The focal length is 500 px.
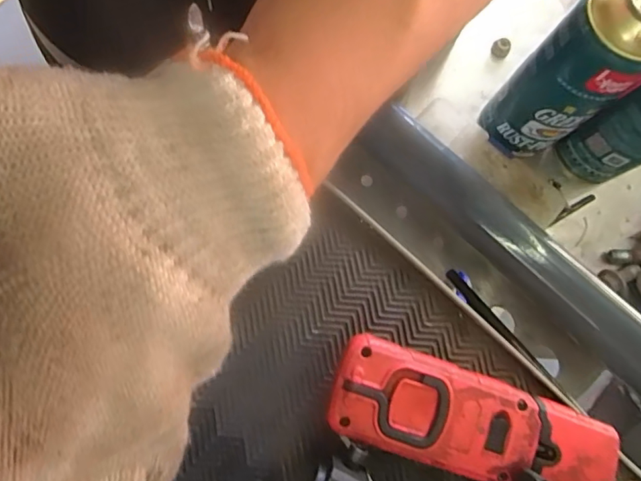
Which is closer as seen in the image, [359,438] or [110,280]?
[110,280]

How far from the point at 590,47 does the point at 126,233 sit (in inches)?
12.48

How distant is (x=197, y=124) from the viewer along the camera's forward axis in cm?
12.4

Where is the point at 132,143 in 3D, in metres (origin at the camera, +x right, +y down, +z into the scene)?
(-0.045, -0.023, 0.116)

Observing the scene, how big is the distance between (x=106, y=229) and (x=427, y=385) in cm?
22.2

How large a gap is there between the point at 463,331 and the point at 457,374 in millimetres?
44

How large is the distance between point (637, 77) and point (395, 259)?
18.4 centimetres

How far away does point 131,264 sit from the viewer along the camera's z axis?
115mm

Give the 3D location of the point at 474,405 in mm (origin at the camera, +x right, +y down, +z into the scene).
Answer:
(84, 91, 291)

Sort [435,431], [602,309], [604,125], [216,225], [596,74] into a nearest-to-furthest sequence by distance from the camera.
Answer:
[216,225]
[435,431]
[596,74]
[602,309]
[604,125]

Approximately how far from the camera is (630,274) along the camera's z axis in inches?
17.37

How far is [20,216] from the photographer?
10.5cm

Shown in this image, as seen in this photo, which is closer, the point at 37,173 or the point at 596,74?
the point at 37,173

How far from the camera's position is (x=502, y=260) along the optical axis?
0.37m

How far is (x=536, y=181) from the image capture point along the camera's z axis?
0.42 meters

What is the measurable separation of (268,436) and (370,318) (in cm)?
9.6

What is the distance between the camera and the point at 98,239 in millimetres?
110

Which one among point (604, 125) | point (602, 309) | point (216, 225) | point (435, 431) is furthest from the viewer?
point (604, 125)

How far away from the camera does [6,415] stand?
10.0cm

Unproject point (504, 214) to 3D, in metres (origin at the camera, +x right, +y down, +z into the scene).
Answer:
(0.127, -0.019, 0.365)

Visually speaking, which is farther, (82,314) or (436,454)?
(436,454)

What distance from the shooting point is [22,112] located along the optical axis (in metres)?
0.11

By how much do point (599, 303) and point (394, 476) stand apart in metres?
0.18
